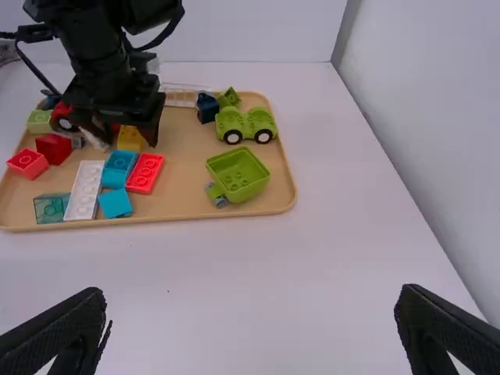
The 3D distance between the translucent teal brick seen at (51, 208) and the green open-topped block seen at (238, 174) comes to 0.233 meters.
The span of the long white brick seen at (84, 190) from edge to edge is 0.035 meters.
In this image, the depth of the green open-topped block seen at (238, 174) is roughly 0.413 meters.
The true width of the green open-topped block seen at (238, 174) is 0.075 meters.
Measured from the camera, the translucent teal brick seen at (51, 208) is 0.367 meters away.
